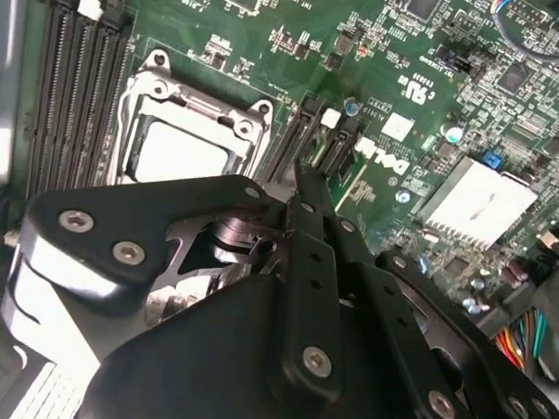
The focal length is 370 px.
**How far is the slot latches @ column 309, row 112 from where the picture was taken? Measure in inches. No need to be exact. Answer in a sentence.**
Along the camera's viewing axis, the slot latches @ column 309, row 112 is 7 in out.

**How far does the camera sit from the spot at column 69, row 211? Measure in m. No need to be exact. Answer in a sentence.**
Along the camera's viewing axis, the spot at column 69, row 211 is 0.08 m out.

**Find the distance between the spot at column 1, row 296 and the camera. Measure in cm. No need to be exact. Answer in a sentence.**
The estimated depth of the spot at column 1, row 296 from the camera is 26 cm.

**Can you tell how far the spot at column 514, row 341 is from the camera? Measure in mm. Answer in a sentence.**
Seen from the camera, the spot at column 514, row 341 lies at a depth of 228 mm.

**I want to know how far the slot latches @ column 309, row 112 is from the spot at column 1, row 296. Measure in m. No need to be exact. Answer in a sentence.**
As the crow flies, the slot latches @ column 309, row 112 to the spot at column 1, row 296 is 0.25 m.

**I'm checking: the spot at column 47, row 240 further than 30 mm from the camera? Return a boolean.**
true

